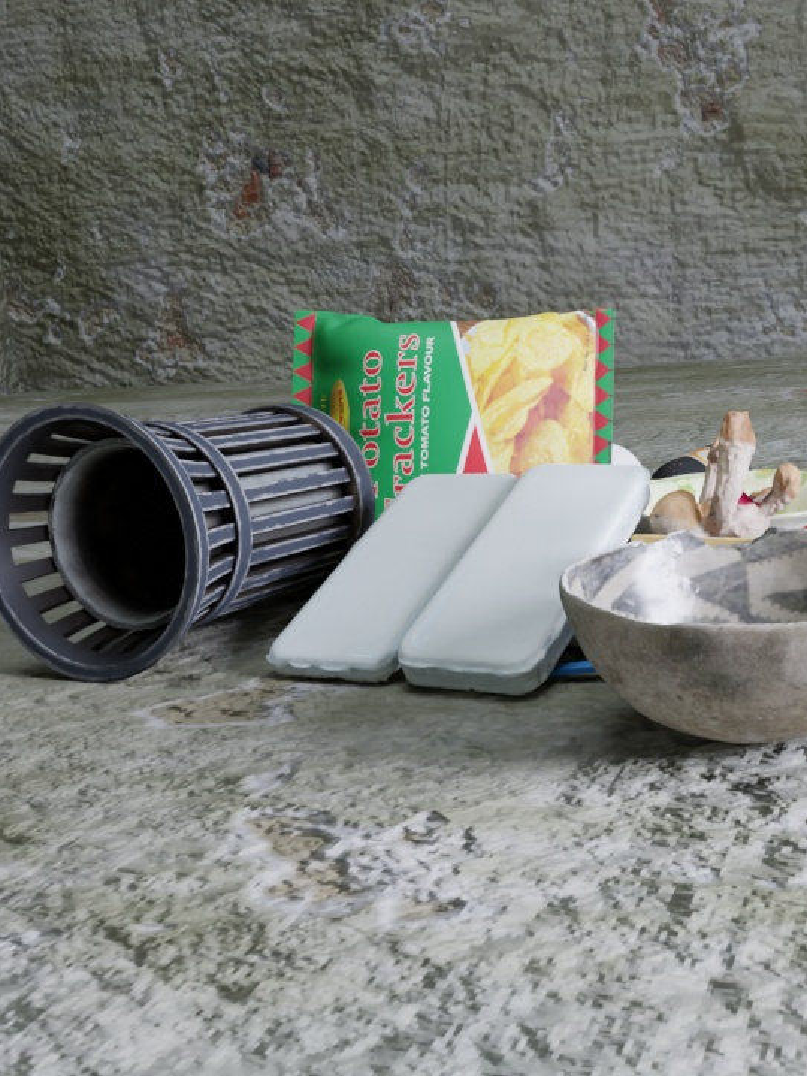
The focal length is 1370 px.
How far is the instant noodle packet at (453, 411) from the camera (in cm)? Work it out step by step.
Edges: (293, 401), (613, 399)
True size ≈ 24.8 cm
Size in the image = √((613 − 293)² + (401 − 399)²) = 320 px
Distance from the camera = focal length × true size ÷ size in the image = 1370 × 24.8 ÷ 320 = 106.2 cm
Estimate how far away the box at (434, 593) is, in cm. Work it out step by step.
Edges: (271, 665), (646, 471)
True size ≈ 25.5 cm
Size in the image = √((646 − 271)² + (665 − 471)²) = 422 px
Distance from the camera = focal length × true size ÷ size in the image = 1370 × 25.5 ÷ 422 = 82.8 cm
